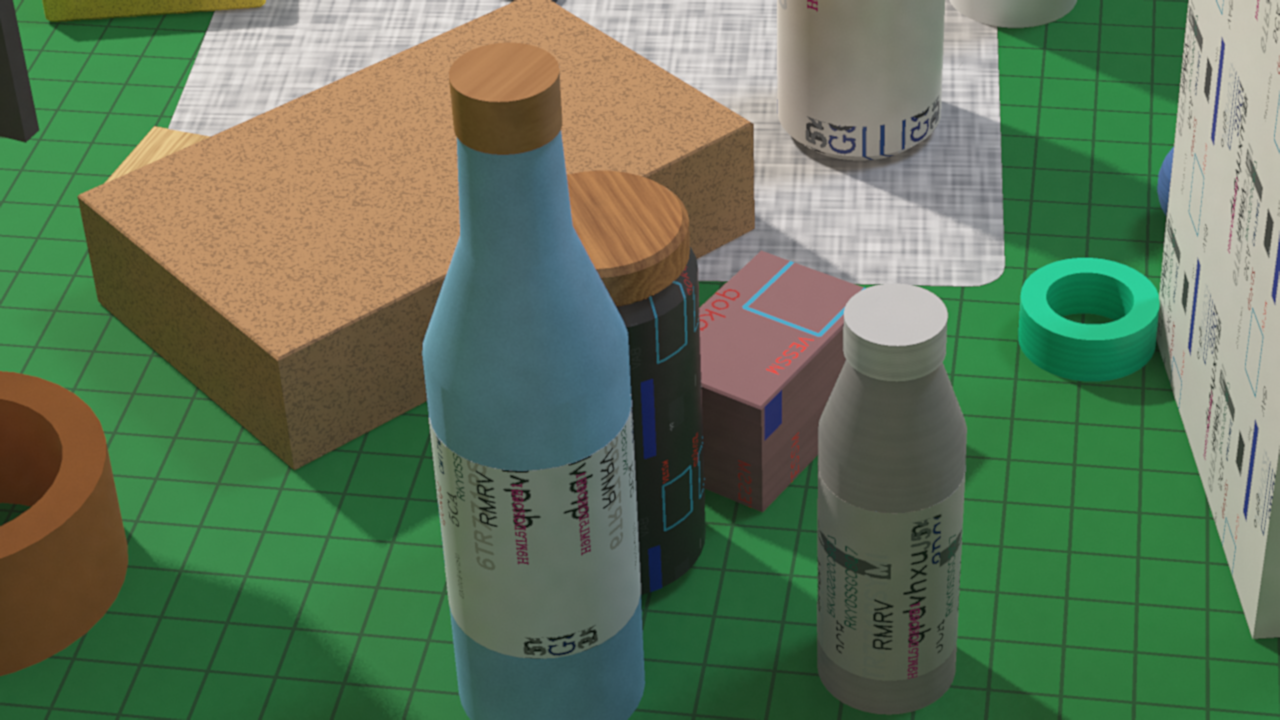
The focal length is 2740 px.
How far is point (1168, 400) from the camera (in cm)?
98.5
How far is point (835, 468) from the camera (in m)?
0.82
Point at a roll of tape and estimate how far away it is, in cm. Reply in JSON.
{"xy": [1087, 342], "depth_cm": 98.4}
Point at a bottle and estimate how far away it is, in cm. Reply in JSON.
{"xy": [531, 419], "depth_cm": 77.8}
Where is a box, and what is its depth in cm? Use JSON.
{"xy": [768, 374], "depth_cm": 92.9}
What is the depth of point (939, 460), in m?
0.81
